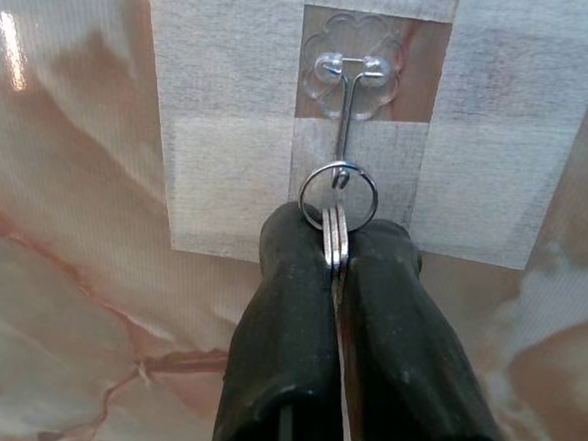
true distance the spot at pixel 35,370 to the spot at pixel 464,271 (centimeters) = 16
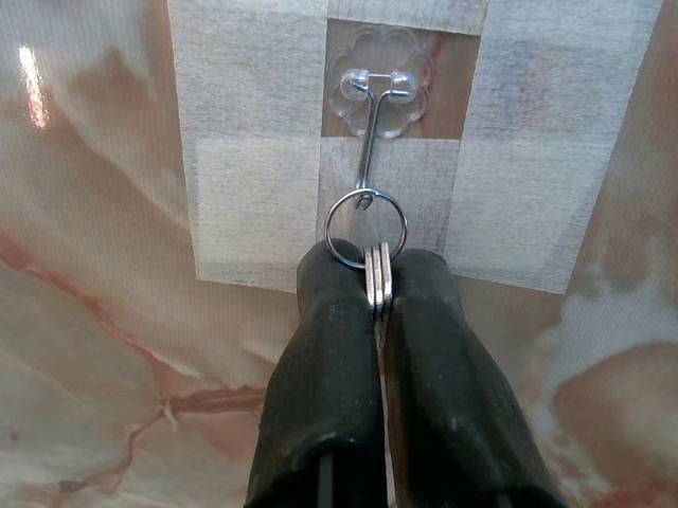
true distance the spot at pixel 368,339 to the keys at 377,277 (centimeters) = 3
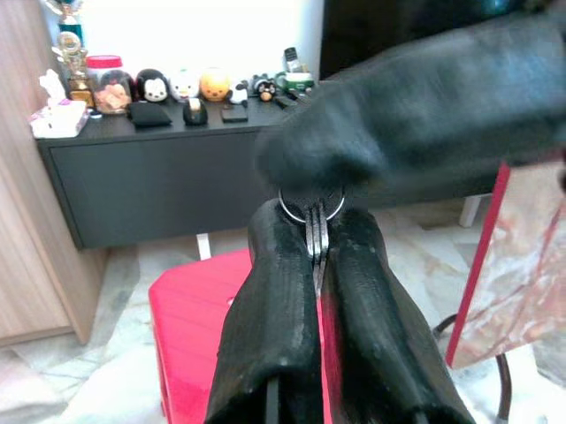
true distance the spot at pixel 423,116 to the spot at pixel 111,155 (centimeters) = 101
